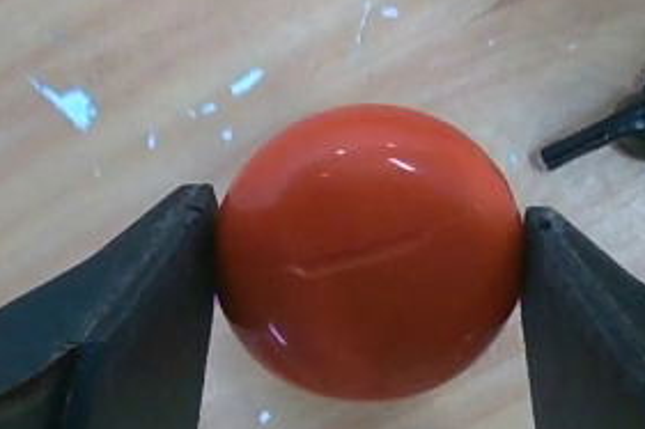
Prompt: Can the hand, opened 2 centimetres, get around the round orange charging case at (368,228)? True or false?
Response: false

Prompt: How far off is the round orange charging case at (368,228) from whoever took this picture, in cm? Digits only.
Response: 13.0

